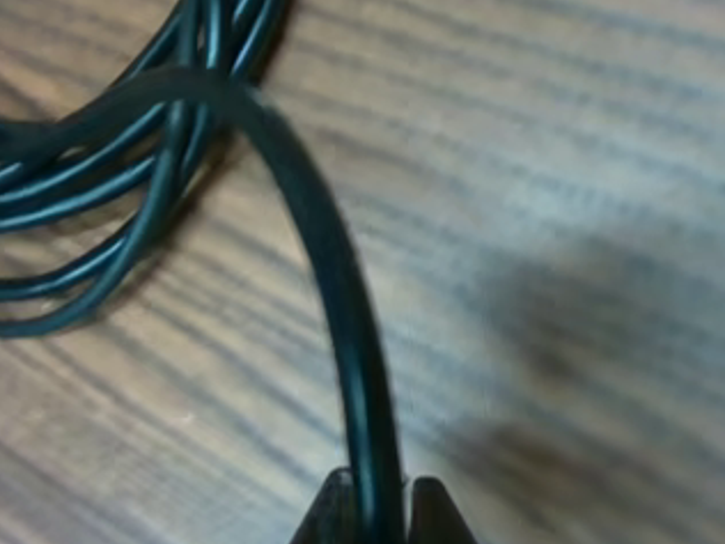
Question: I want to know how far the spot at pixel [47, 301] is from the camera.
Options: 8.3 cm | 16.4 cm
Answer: 16.4 cm

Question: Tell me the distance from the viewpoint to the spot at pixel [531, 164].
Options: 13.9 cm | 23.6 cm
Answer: 13.9 cm

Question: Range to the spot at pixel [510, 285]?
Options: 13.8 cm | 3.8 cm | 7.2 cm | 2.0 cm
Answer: 13.8 cm

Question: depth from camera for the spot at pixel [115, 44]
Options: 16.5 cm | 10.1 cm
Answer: 16.5 cm

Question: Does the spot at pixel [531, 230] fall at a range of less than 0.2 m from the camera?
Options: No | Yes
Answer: Yes

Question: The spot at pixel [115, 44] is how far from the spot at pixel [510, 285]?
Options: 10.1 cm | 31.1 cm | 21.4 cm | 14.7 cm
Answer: 10.1 cm

